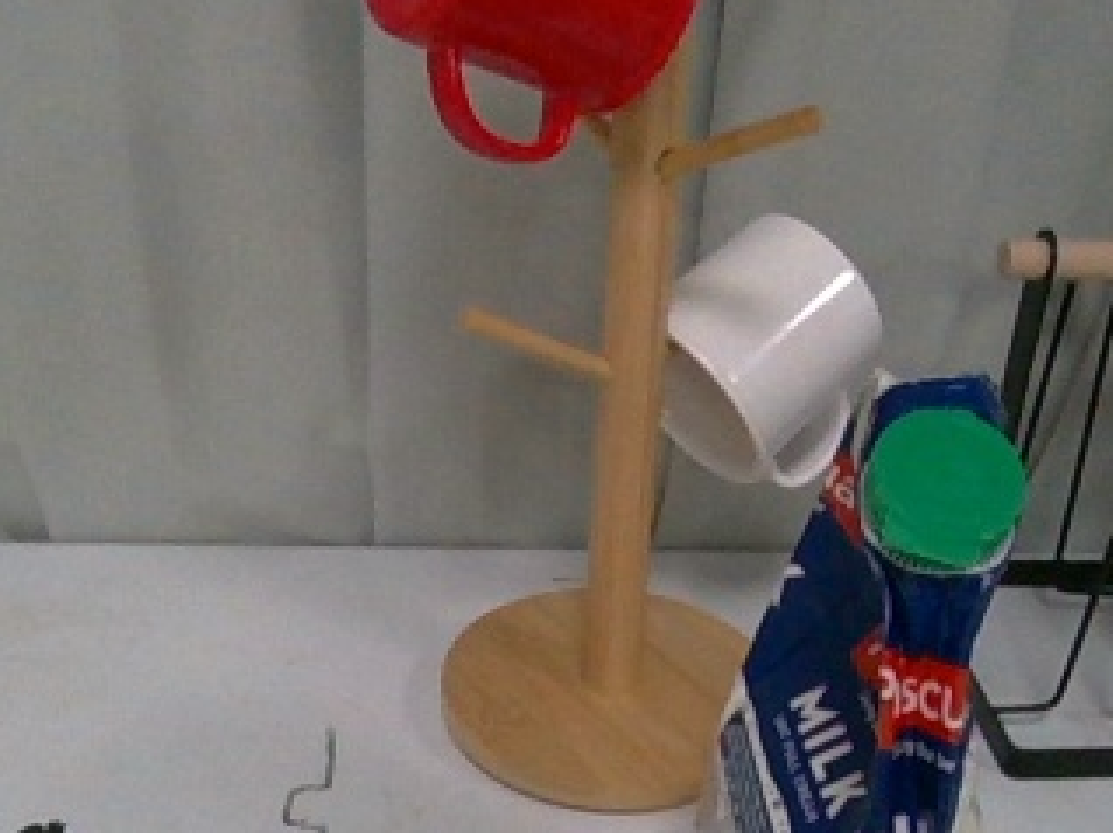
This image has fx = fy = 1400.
> In a selfie-style mirrored version of this photo, is the green cap at (943, 488) on the right side?
[A] yes [B] no
[B] no
> In a list sorted by increasing x-coordinate, would an object exactly at the image centre come before or after the green cap at (943, 488)?
[A] after [B] before
[B] before
